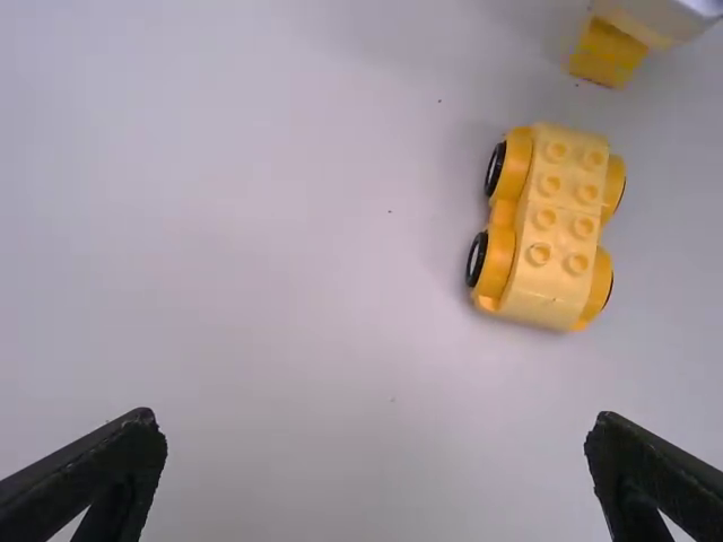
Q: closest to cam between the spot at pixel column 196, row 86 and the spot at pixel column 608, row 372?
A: spot at pixel column 608, row 372
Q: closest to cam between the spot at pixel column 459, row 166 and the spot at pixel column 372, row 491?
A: spot at pixel column 372, row 491
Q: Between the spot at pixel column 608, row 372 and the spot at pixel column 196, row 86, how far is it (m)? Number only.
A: 0.266
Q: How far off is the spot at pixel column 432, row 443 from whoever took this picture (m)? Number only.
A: 0.207
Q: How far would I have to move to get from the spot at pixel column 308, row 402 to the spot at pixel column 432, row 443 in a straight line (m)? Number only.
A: 0.061
